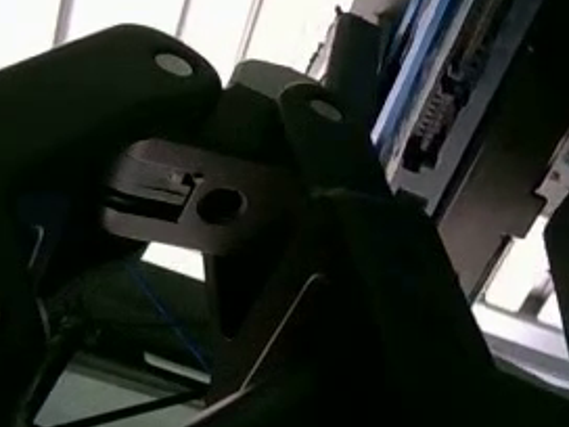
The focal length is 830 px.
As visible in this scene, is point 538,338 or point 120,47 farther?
point 538,338

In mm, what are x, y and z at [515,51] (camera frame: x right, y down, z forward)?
(33, -23, 115)

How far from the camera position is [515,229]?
0.131m

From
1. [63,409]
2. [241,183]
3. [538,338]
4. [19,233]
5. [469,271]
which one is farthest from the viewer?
[63,409]

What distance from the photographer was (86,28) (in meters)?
0.297

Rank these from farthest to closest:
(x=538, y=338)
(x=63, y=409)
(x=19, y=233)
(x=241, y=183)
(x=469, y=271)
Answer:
(x=63, y=409) → (x=538, y=338) → (x=469, y=271) → (x=241, y=183) → (x=19, y=233)

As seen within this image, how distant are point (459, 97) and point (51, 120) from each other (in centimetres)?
6.0

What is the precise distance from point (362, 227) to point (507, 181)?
0.149 ft

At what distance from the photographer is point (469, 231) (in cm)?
13.3

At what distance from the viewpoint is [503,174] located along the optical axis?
126 millimetres

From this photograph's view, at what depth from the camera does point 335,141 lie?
110mm

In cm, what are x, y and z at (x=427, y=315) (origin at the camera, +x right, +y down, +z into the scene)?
(1.4, 1.0, 8.0)

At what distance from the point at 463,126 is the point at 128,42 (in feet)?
0.162

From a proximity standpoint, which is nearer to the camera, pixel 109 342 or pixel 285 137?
pixel 285 137

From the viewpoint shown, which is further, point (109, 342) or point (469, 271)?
point (109, 342)

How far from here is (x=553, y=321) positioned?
0.328 m

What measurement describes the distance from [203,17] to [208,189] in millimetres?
191

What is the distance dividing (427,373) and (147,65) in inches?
2.14

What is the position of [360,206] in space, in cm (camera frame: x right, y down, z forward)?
(0.9, -0.1, 9.3)

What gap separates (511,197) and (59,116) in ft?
0.229

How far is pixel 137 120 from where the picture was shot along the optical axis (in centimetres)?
9.8

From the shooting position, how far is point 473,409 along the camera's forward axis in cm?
7.1

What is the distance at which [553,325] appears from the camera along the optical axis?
32.9cm
